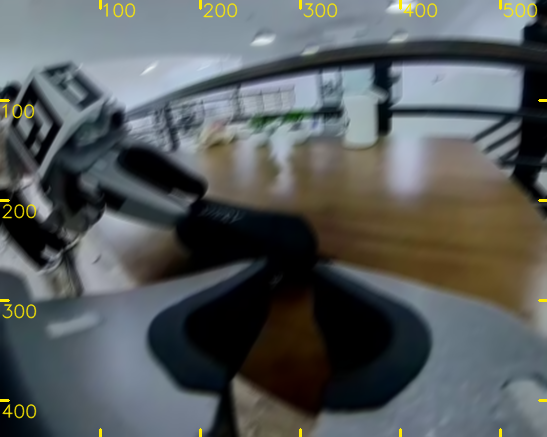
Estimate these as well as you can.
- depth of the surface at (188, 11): 82.1 inches.
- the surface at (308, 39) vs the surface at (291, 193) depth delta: 132.1 inches.
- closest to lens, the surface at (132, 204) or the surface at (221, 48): The surface at (132, 204).
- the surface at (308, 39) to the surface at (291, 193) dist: 223.0 inches.
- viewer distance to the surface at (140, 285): 7.9 inches.
